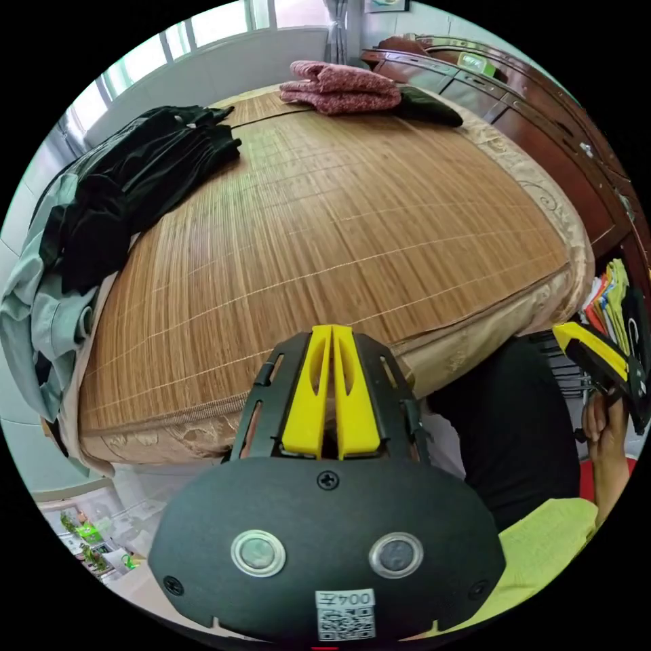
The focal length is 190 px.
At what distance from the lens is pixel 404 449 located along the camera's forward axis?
0.188 feet

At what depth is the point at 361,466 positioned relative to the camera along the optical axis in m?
0.048

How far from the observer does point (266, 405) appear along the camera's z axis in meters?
0.072

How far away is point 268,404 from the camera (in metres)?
0.072
